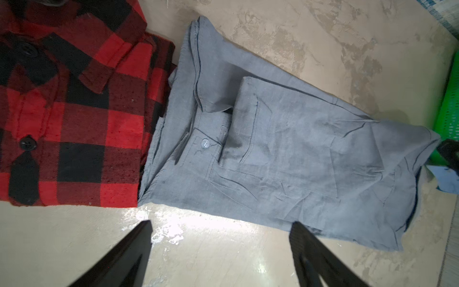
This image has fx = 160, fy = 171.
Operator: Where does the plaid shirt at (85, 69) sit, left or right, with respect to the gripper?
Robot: left
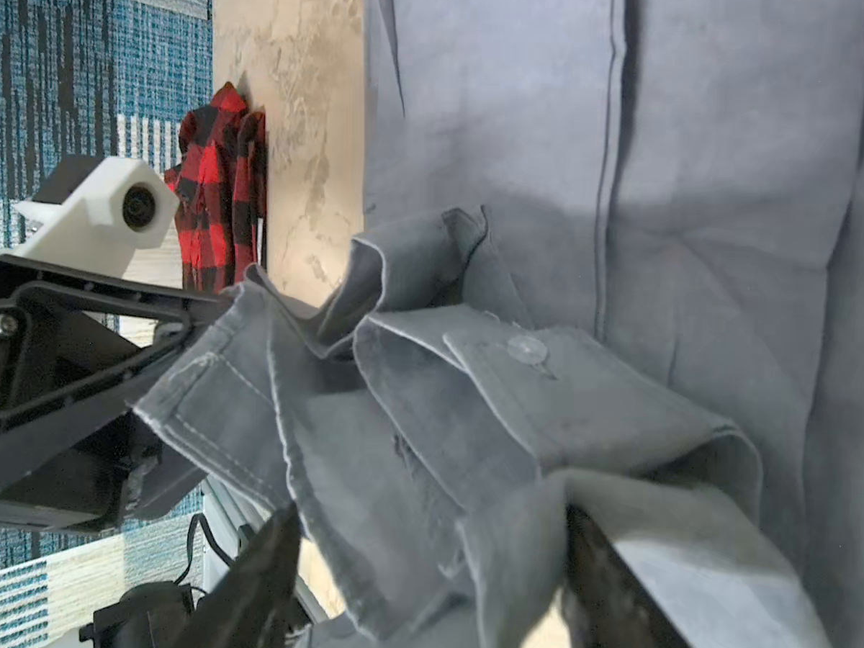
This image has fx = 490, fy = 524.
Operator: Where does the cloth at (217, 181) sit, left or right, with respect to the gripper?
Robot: left
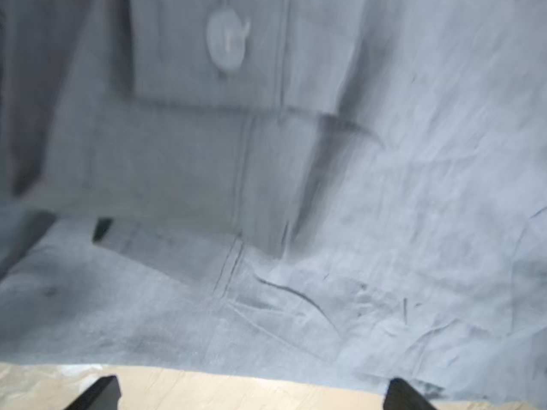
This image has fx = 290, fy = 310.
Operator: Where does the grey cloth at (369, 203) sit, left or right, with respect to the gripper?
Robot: right
